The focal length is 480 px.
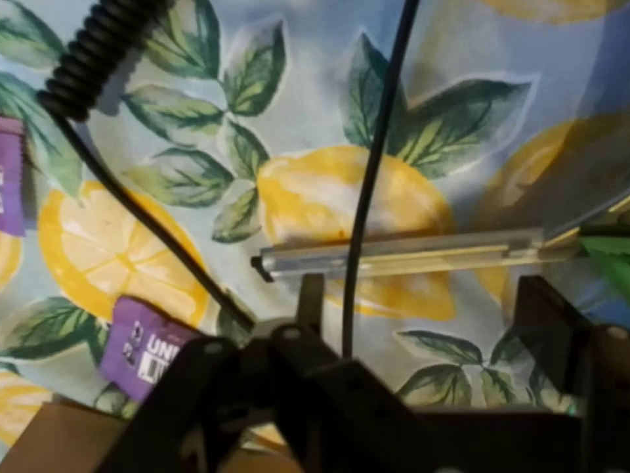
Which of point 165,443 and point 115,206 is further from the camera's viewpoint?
point 115,206

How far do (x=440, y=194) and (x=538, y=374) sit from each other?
0.282 feet

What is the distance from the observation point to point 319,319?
0.13 metres

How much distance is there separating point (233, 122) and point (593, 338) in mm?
129

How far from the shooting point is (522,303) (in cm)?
15.8

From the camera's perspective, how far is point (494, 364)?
0.632ft

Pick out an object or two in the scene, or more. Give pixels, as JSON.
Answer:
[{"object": "cable", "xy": [365, 196]}]

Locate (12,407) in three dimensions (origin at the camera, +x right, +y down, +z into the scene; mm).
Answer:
(-158, 90, 259)

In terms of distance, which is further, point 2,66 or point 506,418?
point 2,66

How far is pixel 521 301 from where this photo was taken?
0.524 ft

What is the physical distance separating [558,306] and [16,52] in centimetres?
20.0

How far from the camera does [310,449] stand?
0.10 metres

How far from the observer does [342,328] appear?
0.19 m

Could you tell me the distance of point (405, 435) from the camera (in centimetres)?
7.7

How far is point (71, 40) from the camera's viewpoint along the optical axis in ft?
0.56

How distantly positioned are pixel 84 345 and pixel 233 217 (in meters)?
0.11

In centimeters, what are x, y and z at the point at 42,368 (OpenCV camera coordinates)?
(-13.3, 6.5, 24.2)

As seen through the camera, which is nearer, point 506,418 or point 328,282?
point 506,418
